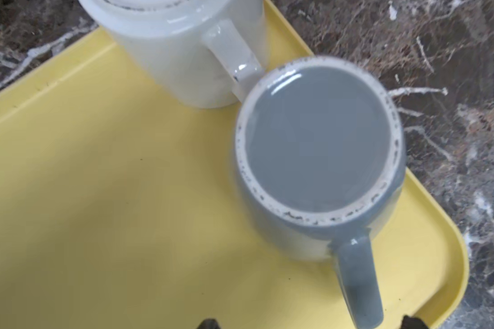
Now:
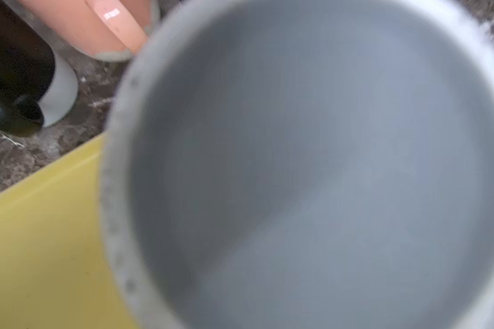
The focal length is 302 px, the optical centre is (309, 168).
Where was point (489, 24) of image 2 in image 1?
out of view
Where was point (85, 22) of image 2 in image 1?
out of view
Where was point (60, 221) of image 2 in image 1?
out of view
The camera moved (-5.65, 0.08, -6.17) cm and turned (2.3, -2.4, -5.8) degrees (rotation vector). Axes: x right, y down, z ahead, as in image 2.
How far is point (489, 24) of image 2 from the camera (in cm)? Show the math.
Match in image 1: out of view, so can't triangulate
Depth ~ 29.6 cm
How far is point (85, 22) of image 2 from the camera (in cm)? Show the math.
Match in image 1: out of view, so can't triangulate
Depth ~ 23.0 cm
